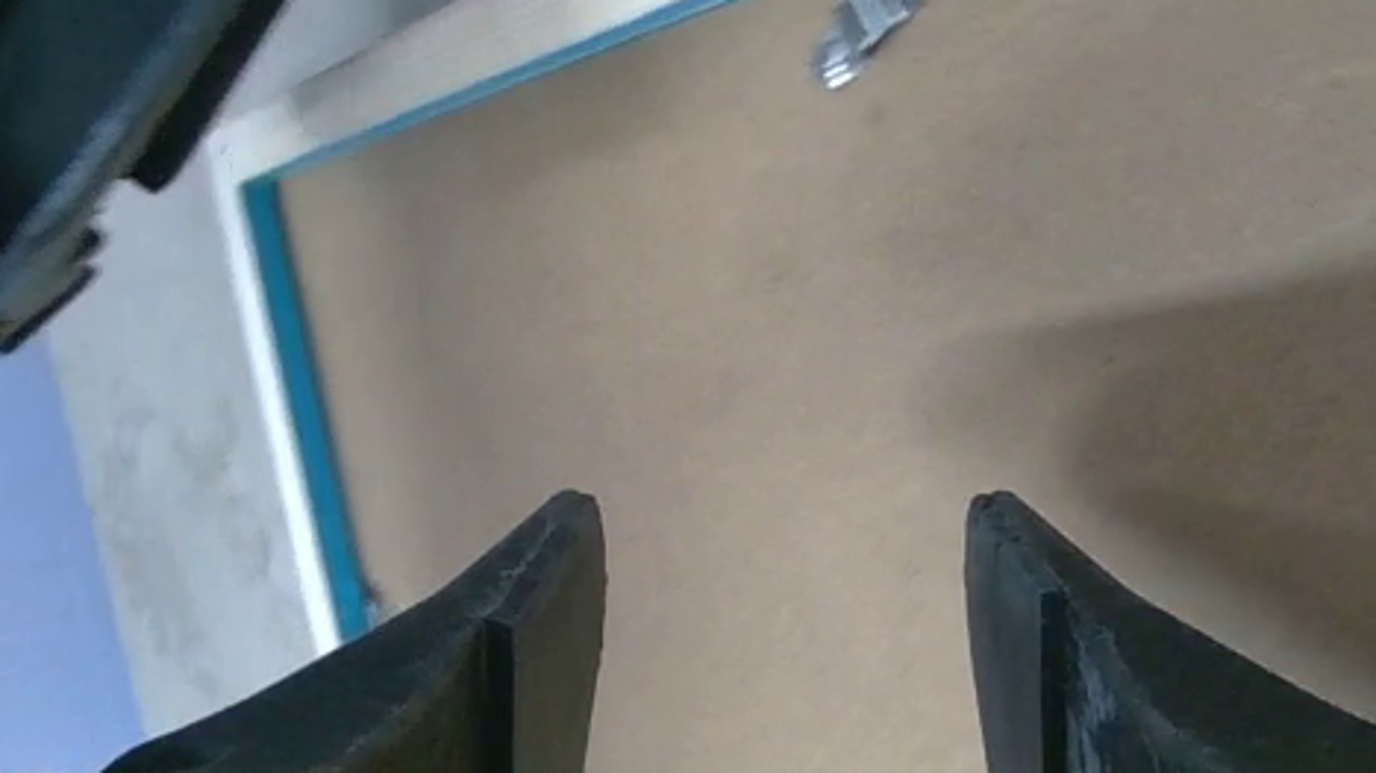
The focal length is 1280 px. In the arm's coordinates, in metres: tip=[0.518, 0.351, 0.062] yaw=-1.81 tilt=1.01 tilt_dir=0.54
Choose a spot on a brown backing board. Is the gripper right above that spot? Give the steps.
Brown backing board: pixel (1365, 233)
Where the gripper would land: (973, 460)
Gap right in the picture ≈ 0.050 m
Gap up in the picture ≈ 0.035 m
Picture right, in the arm's axes = (cos(yaw), sin(yaw)) = (cos(-1.81), sin(-1.81)) = (-0.237, -0.972)
Picture up, in the arm's axes = (-sin(yaw), cos(yaw)) = (0.972, -0.237)
Move = gap right × picture right + gap up × picture up = 0.050 × (-0.237, -0.972) + 0.035 × (0.972, -0.237) = (0.022, -0.057) m
New position = tip + move = (0.518, 0.351) + (0.022, -0.057) = (0.540, 0.294) m
Length of the move = √(0.022² + (-0.057)²) = 0.061 m
Lined up (within 0.02 m)? 0.061 ≥ 0.02, so no
